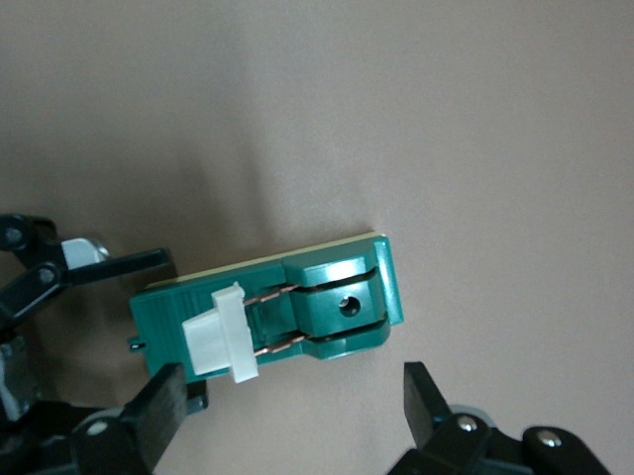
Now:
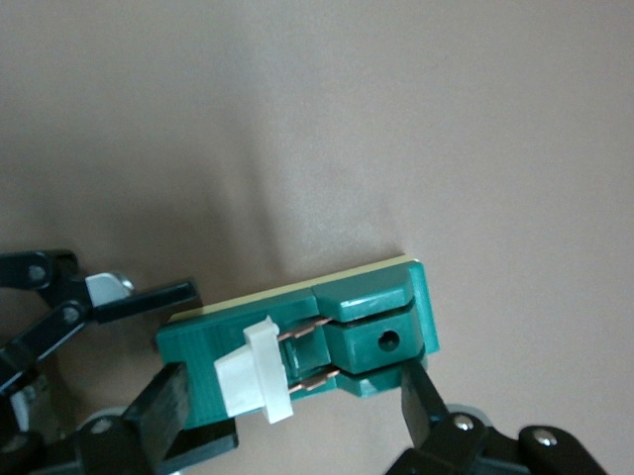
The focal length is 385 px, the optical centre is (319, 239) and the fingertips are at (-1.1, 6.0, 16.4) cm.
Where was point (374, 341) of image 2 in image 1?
[336, 307]
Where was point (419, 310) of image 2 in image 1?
[384, 282]
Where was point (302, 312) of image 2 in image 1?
[270, 279]
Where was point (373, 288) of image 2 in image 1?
[338, 257]
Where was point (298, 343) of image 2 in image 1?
[265, 309]
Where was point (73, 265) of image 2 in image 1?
[50, 230]
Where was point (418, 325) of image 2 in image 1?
[381, 295]
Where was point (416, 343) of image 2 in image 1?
[377, 310]
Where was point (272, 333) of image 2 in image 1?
[238, 297]
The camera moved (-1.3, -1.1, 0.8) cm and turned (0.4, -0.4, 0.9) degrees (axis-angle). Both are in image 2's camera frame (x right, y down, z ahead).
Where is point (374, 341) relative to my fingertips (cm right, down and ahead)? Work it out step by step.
Match in image 1: (336, 307)
Lens distortion: small
With the camera's turn undone = (336, 307) rotated by (-0.4, 0.4, -0.9) degrees = (340, 310)
Disparity in x = 340 - 374 = -34 px
Pixels from centre = 340 - 319 = 21 px
Depth = (focal length · move right - pixels from centre · move ahead) / disparity = (385 · (-1.3) - 21 · 0.8) / (-34) = (-500.5 - 16.8) / (-34) = -517.3 / (-34) = 15.2 cm
Right of the camera = (x - centre x) · depth / focal length = (374 - 319) · 15.2 / 385 = 2.2 cm
Down from the camera = (y - centre y) · depth / focal length = (341 - 239) · 15.2 / 385 = 4.0 cm
From the fingertips = (right, down, depth) - fingertips = (2.2, 4.0, 15.2) - (-1.1, 6.0, 16.4) = (3.3, -2.0, -1.2) cm
Would the fingertips close on that exact spot? no
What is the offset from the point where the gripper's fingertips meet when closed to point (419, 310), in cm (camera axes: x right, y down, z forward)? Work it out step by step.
Match in image 1: (384, 282)
Lens distortion: small
With the camera's turn undone = (384, 282) rotated by (-0.4, 0.4, -0.9) degrees = (388, 284)
Disparity in x = 388 - 419 = -31 px
Pixels from centre = 388 - 319 = 69 px
Depth = (focal length · move right - pixels from centre · move ahead) / disparity = (385 · (-1.3) - 69 · 0.8) / (-31) = (-500.5 - 55.2) / (-31) = -555.7 / (-31) = 17.9 cm
Right of the camera = (x - centre x) · depth / focal length = (419 - 319) · 17.9 / 385 = 4.6 cm
Down from the camera = (y - centre y) · depth / focal length = (310 - 239) · 17.9 / 385 = 3.3 cm
From the fingertips = (right, down, depth) - fingertips = (4.6, 3.3, 17.9) - (-1.1, 6.0, 16.4) = (5.7, -2.7, 1.5) cm
Would the fingertips close on that exact spot? no
